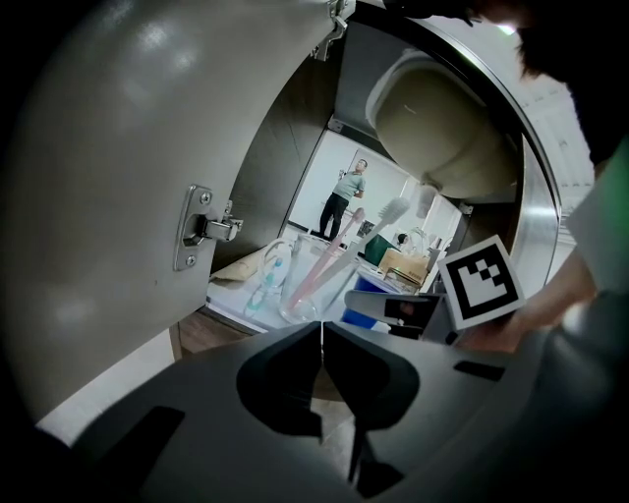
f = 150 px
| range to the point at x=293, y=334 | 82 mm |
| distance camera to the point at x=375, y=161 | 3518 mm |
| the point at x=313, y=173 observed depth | 3486 mm |
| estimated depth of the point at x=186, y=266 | 92 mm |
